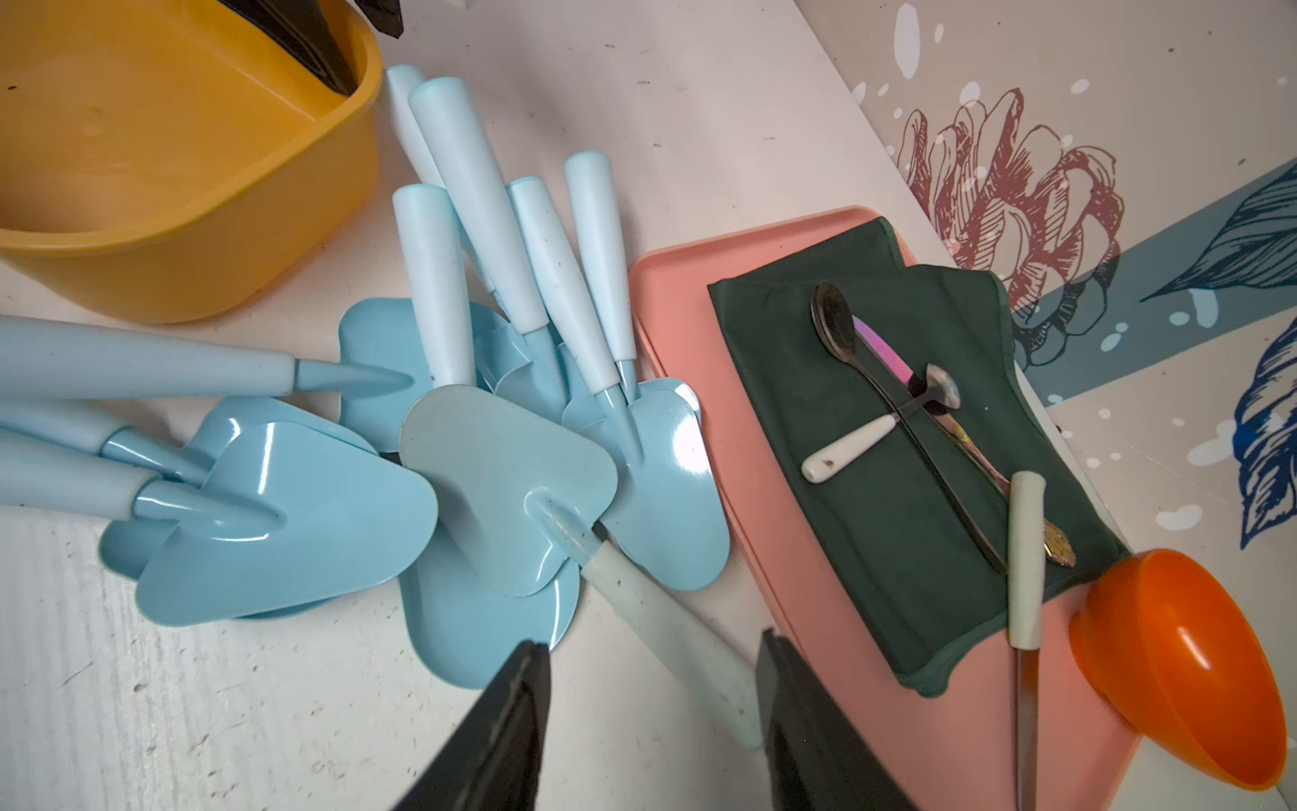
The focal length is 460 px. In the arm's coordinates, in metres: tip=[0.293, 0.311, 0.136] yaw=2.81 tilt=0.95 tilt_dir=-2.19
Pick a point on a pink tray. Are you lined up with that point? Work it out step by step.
Pink tray: pixel (943, 741)
Where the gripper would land if lowered vertically: (547, 642)
Error right in the image: about 0.215 m
Error up in the image: about -0.044 m
Image right, in the arm's axes = (cos(yaw), sin(yaw)) = (cos(2.81), sin(2.81)) = (-0.946, 0.326)
Image up, in the arm's axes = (-sin(yaw), cos(yaw)) = (-0.326, -0.946)
Move = error right * image right + error up * image up = 0.215 * (-0.946, 0.326) + (-0.044) * (-0.326, -0.946) = (-0.189, 0.112) m
Goal = tip + move = (0.293, 0.311) + (-0.189, 0.112) = (0.104, 0.423) m
Length of the move = sqrt((-0.189)^2 + 0.112^2) = 0.220 m
Lined up (within 0.02 m)? 0.220 >= 0.02, so no
